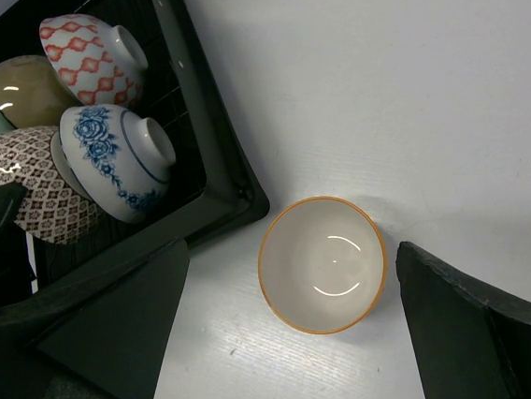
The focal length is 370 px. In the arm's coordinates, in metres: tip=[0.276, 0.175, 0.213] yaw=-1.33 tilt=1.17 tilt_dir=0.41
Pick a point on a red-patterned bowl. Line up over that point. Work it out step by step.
Red-patterned bowl: at (91, 56)
Spot straight below the gripper: (385, 279)
Offset right in the image ≈ -0.239 m
Offset up in the image ≈ 0.205 m
Image right, in the arm's axes = (cos(yaw), sin(yaw)) = (cos(-1.33), sin(-1.33)) = (0.238, -0.971)
Image up, in the arm's axes = (-sin(yaw), cos(yaw)) = (0.971, 0.238)
Move = offset right * image right + offset up * image up = -0.239 * (0.238, -0.971) + 0.205 * (0.971, 0.238) = (0.142, 0.281) m
Goal = tip + move = (0.276, 0.175) + (0.142, 0.281) = (0.418, 0.456) m
Distance to move = sqrt(0.142^2 + 0.281^2) = 0.315 m
Already lined up (within 0.02 m)? 0.315 >= 0.02, so no
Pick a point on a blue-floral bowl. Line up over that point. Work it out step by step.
Blue-floral bowl: at (118, 158)
Spot straight below the gripper: (385, 279)
Offset right in the image ≈ -0.185 m
Offset up in the image ≈ 0.092 m
Image right, in the arm's axes = (cos(yaw), sin(yaw)) = (cos(-1.33), sin(-1.33)) = (0.238, -0.971)
Image up, in the arm's axes = (-sin(yaw), cos(yaw)) = (0.971, 0.238)
Move = offset right * image right + offset up * image up = -0.185 * (0.238, -0.971) + 0.092 * (0.971, 0.238) = (0.045, 0.202) m
Goal = tip + move = (0.276, 0.175) + (0.045, 0.202) = (0.321, 0.377) m
Distance to move = sqrt(0.045^2 + 0.202^2) = 0.207 m
Already lined up (within 0.02 m)? 0.207 >= 0.02, so no
